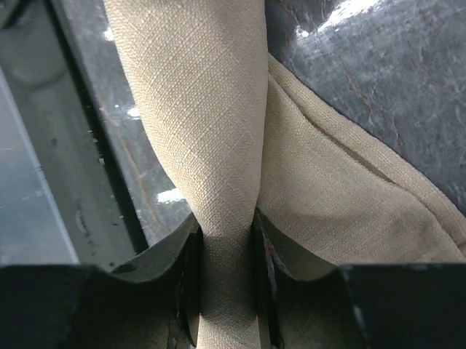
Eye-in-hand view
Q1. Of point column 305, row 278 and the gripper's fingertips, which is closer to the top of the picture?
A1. the gripper's fingertips

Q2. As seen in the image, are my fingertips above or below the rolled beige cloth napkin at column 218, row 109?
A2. below

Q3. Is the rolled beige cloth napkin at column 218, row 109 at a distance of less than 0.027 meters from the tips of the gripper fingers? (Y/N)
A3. N

